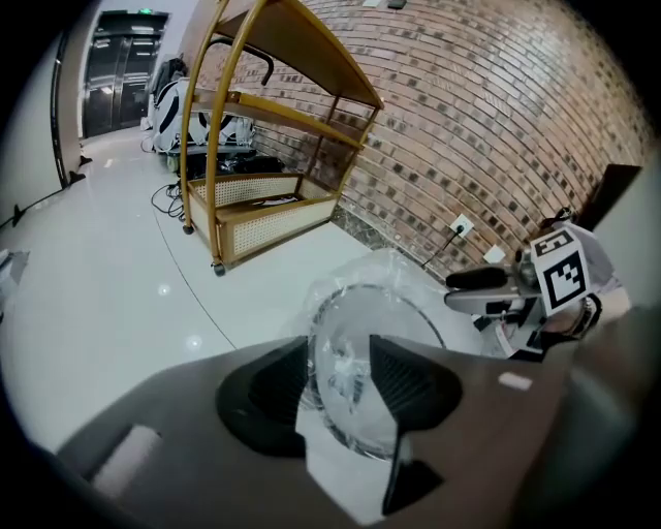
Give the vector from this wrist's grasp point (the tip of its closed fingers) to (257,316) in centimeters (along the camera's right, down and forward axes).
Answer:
(-21.4, 9.1, 27.3)

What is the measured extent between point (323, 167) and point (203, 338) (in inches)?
36.87

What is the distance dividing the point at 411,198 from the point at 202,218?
840 millimetres

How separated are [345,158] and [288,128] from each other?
1.518ft

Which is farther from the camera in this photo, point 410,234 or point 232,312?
point 410,234

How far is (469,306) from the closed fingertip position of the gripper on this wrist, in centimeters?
18.3

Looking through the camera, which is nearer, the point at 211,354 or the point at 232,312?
the point at 211,354

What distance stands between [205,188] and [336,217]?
26.29 inches

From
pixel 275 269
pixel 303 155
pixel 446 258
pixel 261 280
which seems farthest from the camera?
pixel 303 155

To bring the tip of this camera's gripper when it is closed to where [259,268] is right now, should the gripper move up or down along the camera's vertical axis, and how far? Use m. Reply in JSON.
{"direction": "up", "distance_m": 0.036}

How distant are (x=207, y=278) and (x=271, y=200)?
542 mm

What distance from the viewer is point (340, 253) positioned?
2.414ft

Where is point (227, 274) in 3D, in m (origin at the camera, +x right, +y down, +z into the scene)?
(-0.328, 0.035, 0.426)

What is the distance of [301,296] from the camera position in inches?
19.22

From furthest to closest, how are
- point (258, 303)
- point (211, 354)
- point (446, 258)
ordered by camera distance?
point (446, 258) > point (258, 303) > point (211, 354)

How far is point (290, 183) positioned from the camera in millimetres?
809

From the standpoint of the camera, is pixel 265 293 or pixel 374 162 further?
pixel 374 162

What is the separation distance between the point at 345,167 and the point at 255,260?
623 millimetres

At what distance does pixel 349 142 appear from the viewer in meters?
0.519

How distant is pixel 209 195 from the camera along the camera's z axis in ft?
0.864

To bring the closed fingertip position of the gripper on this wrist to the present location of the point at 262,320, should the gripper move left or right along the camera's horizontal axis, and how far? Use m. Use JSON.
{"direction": "left", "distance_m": 0.199}

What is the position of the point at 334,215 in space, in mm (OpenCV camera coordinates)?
(-2, -284, 905)

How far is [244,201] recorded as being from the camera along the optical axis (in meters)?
0.627

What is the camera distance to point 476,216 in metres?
0.560

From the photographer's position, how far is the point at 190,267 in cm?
38.1

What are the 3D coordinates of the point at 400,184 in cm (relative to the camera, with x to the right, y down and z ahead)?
(31.8, -38.1, 67.8)

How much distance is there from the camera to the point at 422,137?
0.533 meters
